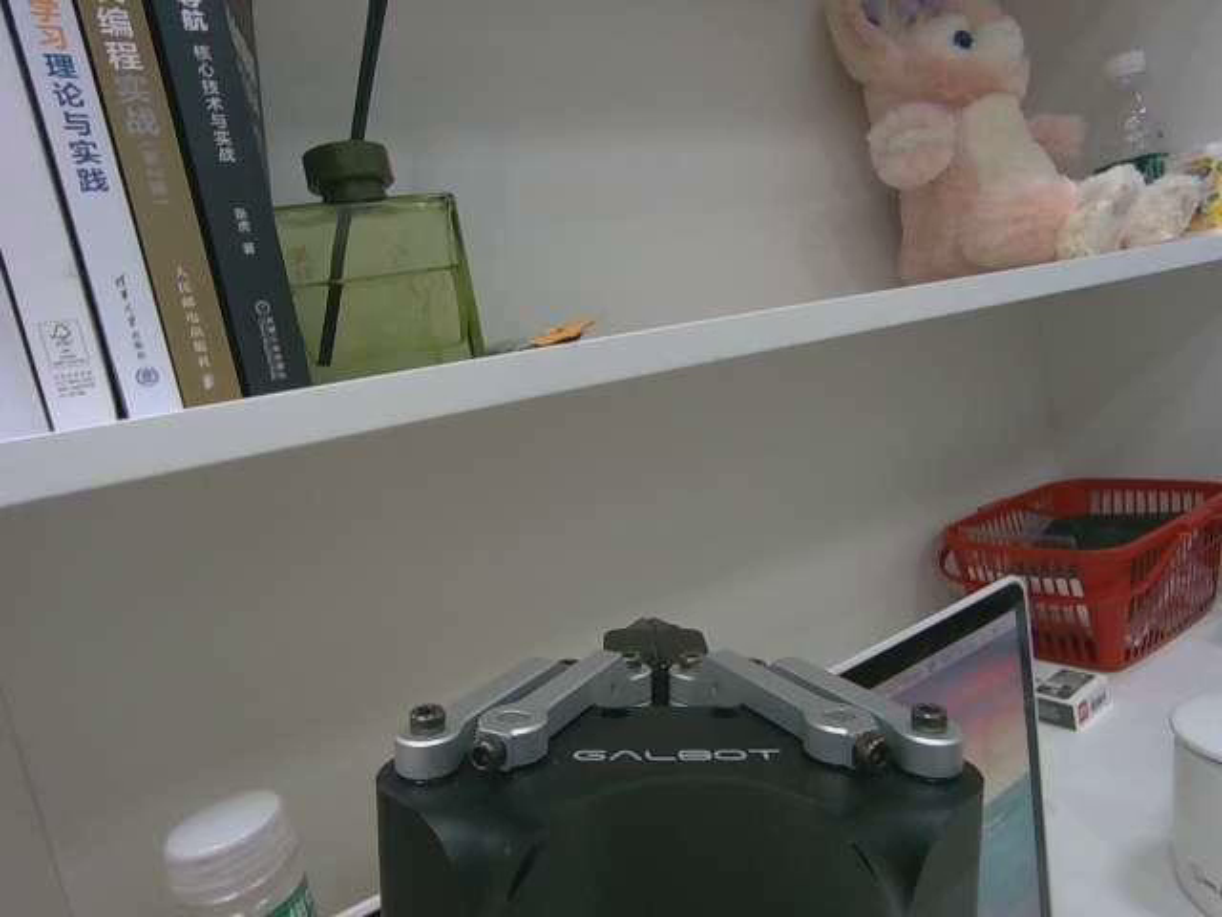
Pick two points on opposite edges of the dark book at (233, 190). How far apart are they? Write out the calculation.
True size ≈ 2.5 cm
Edges: (197, 200), (265, 183)
Size in pixels = √((265 - 197)² + (200 - 183)²) = 70 px
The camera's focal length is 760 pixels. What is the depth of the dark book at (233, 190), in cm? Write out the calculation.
Distance = focal length · true size / size in pixels = 760 · 2.5 / 70 = 27.1 cm
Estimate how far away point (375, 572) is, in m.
0.487
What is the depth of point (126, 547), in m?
0.420
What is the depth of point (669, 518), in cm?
59.8
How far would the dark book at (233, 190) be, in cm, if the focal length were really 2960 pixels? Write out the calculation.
Distance = focal length · true size / size in pixels = 2960 · 2.5 / 70 = 105.7 cm
